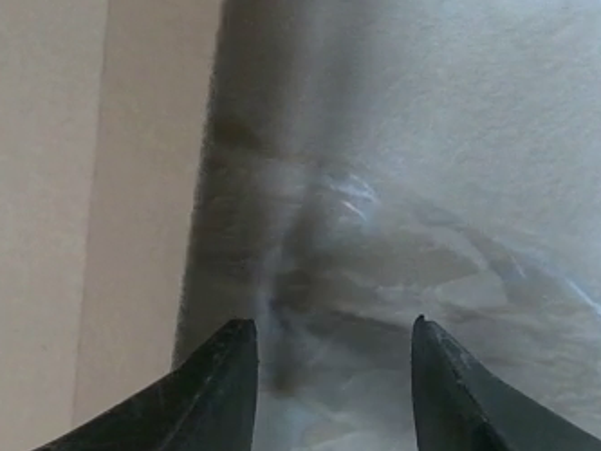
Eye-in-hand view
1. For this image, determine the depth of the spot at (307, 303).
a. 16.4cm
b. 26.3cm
a.
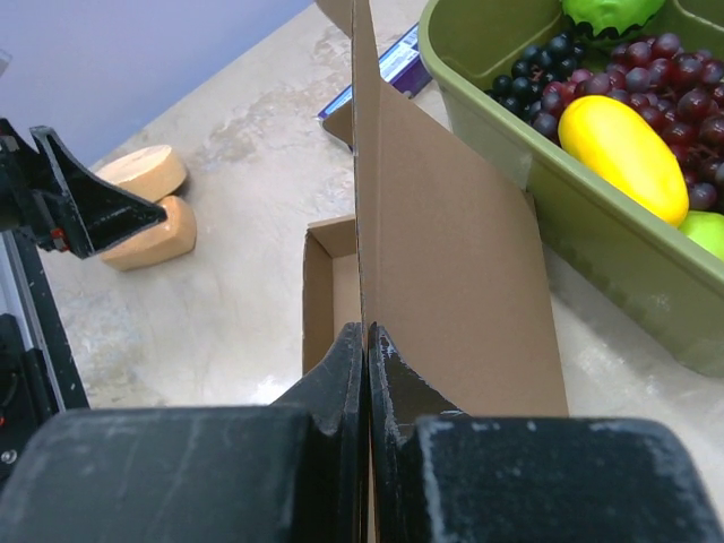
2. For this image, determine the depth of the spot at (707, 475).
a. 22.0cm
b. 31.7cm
b.
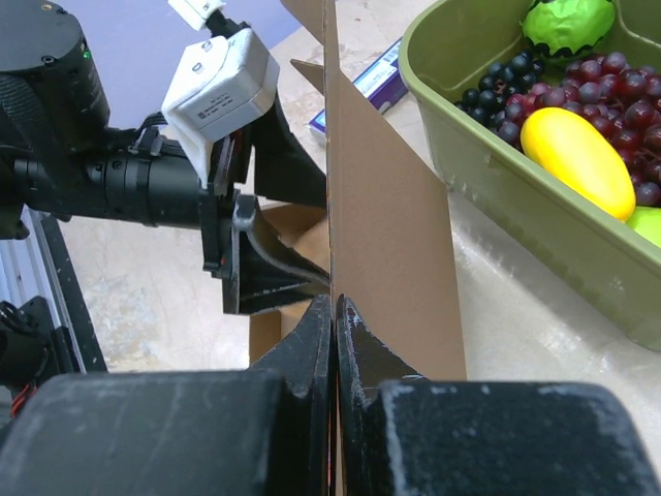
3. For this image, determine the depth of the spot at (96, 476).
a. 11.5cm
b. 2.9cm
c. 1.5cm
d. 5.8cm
b.
